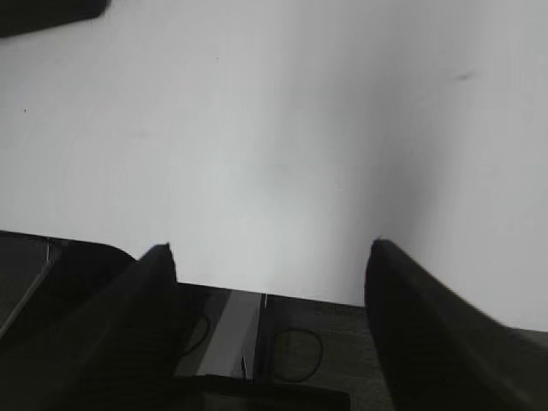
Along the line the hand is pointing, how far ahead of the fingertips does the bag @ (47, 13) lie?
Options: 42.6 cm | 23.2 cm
23.2 cm
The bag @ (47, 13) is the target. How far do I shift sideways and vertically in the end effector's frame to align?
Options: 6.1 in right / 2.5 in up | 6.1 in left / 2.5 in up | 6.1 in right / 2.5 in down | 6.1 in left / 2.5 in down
6.1 in left / 2.5 in up
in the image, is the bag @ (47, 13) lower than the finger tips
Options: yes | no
no
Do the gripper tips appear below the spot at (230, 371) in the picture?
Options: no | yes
no
